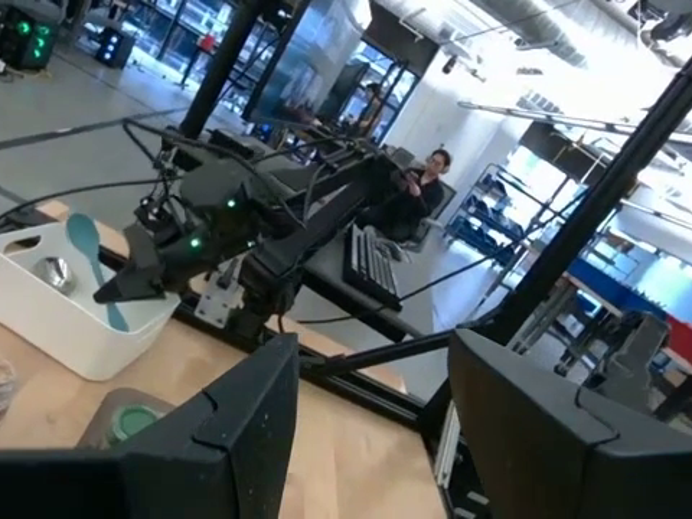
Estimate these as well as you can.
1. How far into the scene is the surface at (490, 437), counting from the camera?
3.4 inches
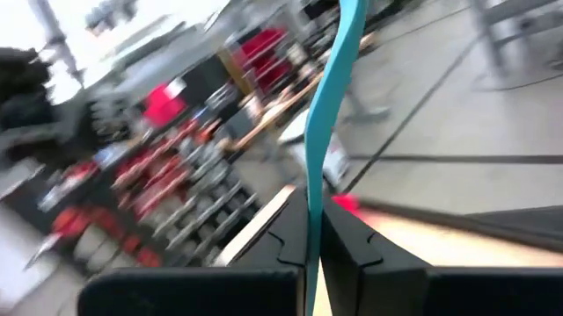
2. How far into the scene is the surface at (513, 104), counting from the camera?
76.5 inches
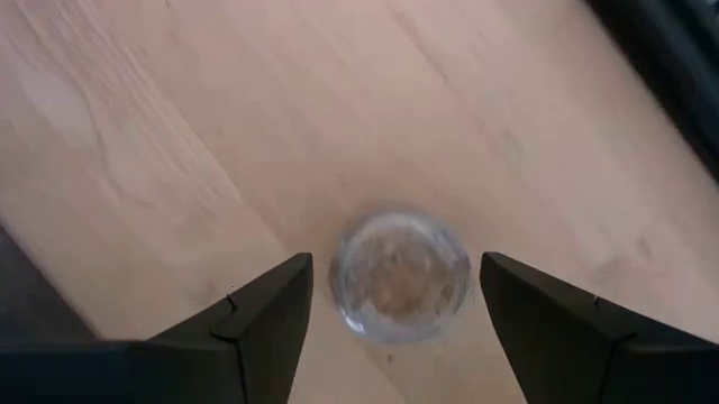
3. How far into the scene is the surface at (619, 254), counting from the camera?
5.7 inches
